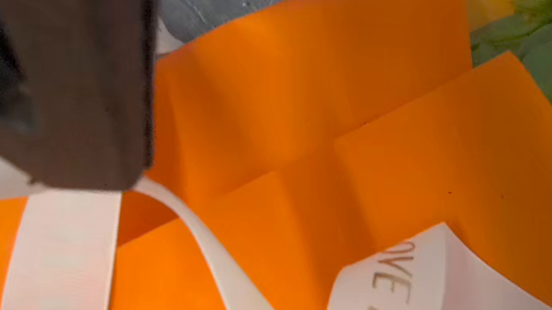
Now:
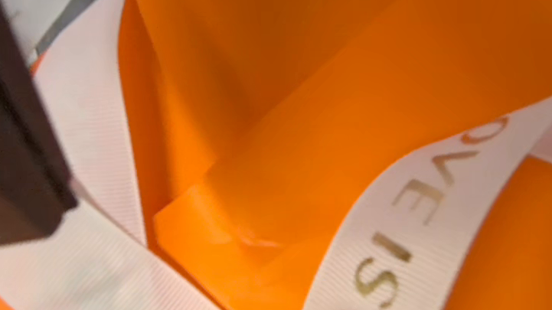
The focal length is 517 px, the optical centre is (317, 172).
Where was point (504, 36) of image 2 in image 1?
[394, 207]
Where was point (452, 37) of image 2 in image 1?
[361, 198]
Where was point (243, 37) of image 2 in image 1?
[220, 152]
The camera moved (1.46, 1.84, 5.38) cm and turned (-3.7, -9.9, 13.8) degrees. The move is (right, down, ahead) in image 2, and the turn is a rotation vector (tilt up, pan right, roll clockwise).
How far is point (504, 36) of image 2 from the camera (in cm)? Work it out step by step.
Match in image 1: (394, 207)
Lens distortion: small, but non-square pixels can throw off triangulation
Depth by eye ≈ 11.5 cm
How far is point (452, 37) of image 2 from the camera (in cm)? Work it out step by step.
Match in image 1: (361, 198)
Lens distortion: small, but non-square pixels can throw off triangulation
Depth by eye ≈ 11.8 cm
